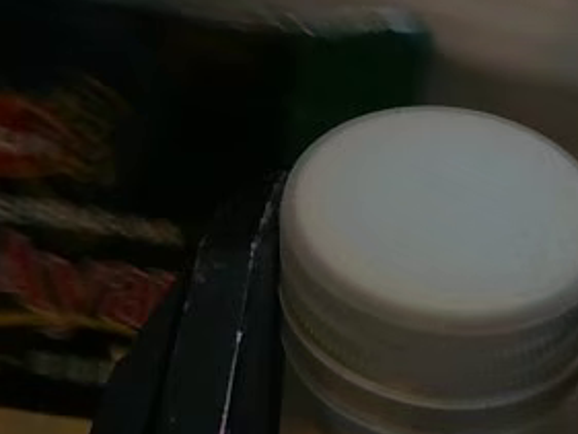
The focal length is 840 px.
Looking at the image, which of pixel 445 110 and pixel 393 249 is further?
pixel 445 110

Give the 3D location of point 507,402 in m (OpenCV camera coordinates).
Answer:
(0.021, 0.017, 0.079)

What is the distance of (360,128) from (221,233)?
0.021 meters

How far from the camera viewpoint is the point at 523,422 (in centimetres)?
8.2

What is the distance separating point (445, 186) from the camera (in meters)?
0.085

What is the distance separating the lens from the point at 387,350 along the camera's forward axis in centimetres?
7.7

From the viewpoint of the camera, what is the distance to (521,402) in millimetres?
80

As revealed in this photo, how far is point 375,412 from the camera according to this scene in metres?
0.081

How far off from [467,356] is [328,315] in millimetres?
14

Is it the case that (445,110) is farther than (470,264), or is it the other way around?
(445,110)

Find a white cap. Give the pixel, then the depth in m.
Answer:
(445,225), 0.081 m

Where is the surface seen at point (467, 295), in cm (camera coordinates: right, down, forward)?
(1.6, 0.7, 7.5)

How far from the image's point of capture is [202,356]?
0.245ft

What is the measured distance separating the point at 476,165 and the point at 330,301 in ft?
0.074

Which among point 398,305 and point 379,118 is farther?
point 379,118

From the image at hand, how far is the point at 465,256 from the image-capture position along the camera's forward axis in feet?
0.258

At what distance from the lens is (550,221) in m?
0.082
